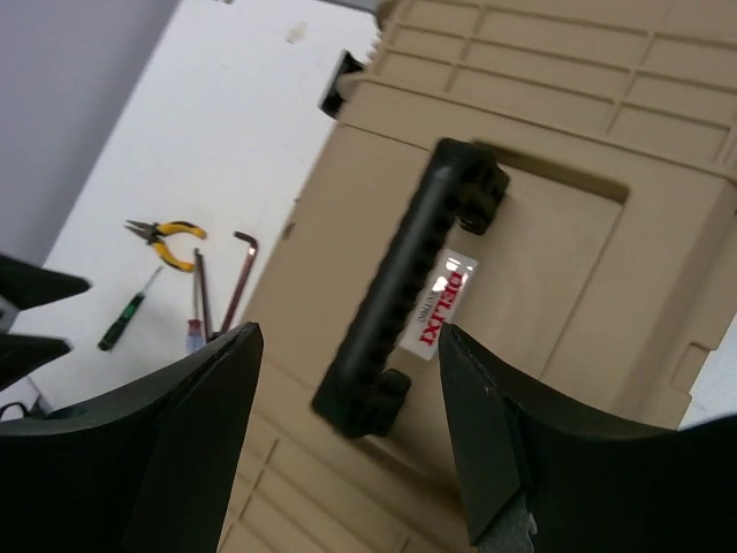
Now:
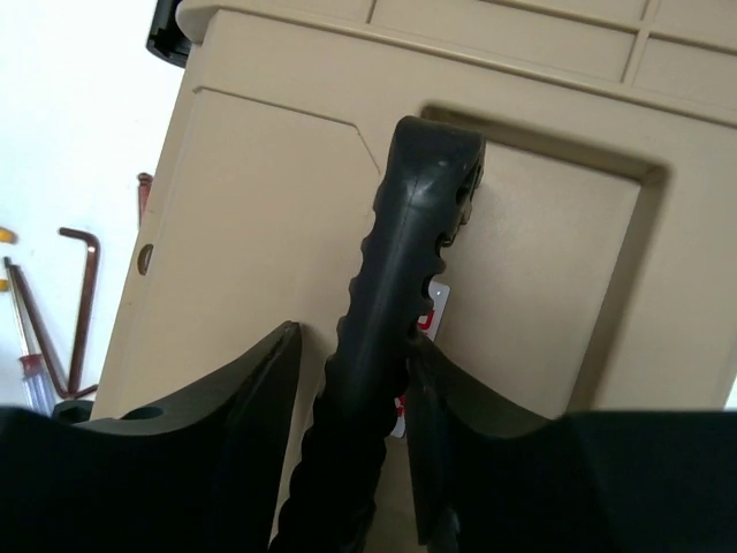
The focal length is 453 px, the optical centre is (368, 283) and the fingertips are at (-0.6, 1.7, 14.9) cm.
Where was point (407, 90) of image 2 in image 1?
[463, 131]
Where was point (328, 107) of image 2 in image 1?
[415, 139]
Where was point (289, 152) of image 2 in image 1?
[389, 167]
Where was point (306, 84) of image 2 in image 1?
[406, 129]
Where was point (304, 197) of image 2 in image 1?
[393, 194]
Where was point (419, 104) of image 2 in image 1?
[470, 139]
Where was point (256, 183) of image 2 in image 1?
[366, 184]
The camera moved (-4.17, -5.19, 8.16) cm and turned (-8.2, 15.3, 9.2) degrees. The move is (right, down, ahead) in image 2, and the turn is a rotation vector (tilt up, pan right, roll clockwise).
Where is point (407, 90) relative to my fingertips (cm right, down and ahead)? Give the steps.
In image 1: (463, 131)
Lens distortion: small
Corrected for the turn = (463, 131) rotated by (8.2, -15.3, -9.2) degrees = (311, 53)
Disparity in x = 311 - 407 = -96 px
Pixels from centre = 311 - 368 = -57 px
Depth = (focal length · move right - pixels from centre · move ahead) / disparity = (453 · (-4.17) - (-57) · 8.16) / (-96) = (-1889.01 - (-465.12)) / (-96) = -1423.89 / (-96) = 14.8 cm
Right of the camera = (x - centre x) · depth / focal length = (407 - 368) · 14.8 / 453 = 1.3 cm
Down from the camera = (y - centre y) · depth / focal length = (90 - 283) · 14.8 / 453 = -6.3 cm
Offset = (right, down, depth) - fingertips = (1.3, -6.3, 14.8) - (-0.6, 1.7, 14.9) = (1.9, -8.0, -0.1) cm
If I closed now, would that point be between the fingertips? no
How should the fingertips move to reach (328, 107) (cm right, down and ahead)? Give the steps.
In image 1: (415, 139)
Lens distortion: small
Corrected for the turn = (415, 139) rotated by (8.2, -15.3, -9.2) degrees = (261, 65)
Disparity in x = 261 - 328 = -67 px
Pixels from centre = 261 - 368 = -107 px
Depth = (focal length · move right - pixels from centre · move ahead) / disparity = (453 · (-4.17) - (-107) · 8.16) / (-67) = (-1889.01 - (-873.12)) / (-67) = -1015.89 / (-67) = 15.2 cm
Right of the camera = (x - centre x) · depth / focal length = (328 - 368) · 15.2 / 453 = -1.3 cm
Down from the camera = (y - centre y) · depth / focal length = (107 - 283) · 15.2 / 453 = -5.9 cm
Offset = (right, down, depth) - fingertips = (-1.3, -5.9, 15.2) - (-0.6, 1.7, 14.9) = (-0.7, -7.6, 0.3) cm
If I closed now, would that point be between the fingertips? no
